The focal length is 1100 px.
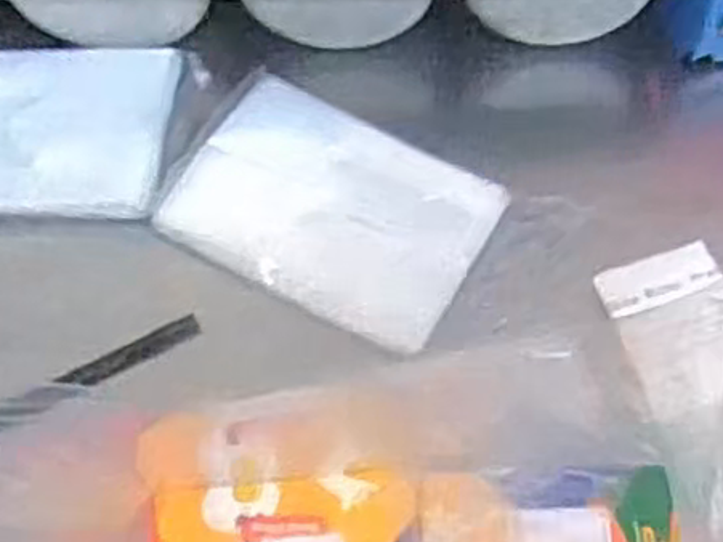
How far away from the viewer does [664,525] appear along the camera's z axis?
414mm

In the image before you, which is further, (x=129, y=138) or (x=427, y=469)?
(x=129, y=138)

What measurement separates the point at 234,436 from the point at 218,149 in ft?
0.627

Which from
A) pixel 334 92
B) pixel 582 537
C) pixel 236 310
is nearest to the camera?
pixel 582 537

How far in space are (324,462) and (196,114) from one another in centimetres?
23.1

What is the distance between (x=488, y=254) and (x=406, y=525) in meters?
0.172

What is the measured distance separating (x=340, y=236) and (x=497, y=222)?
0.264 feet

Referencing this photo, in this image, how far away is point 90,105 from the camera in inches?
23.44

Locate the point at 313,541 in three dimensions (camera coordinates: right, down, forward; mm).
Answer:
(-17, 101, 417)

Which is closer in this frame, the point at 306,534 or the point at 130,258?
the point at 306,534

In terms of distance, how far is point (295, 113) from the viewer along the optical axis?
0.591 m

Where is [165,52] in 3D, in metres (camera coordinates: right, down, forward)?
(-0.105, -0.118, 0.607)

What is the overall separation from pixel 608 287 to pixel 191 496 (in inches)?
9.02

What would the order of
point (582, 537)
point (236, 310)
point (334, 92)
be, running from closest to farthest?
1. point (582, 537)
2. point (236, 310)
3. point (334, 92)

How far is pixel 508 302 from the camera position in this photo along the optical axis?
53.9 cm

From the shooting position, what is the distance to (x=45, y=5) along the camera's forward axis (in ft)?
1.909

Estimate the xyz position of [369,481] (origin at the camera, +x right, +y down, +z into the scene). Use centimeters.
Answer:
(0.3, 8.2, 43.0)

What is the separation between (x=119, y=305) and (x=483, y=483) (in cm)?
21.7

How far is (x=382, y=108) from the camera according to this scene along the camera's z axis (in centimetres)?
63.6

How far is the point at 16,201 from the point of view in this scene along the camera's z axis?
0.569m

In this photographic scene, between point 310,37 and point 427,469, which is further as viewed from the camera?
point 310,37

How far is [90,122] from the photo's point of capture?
23.22 inches

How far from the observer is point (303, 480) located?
431 millimetres
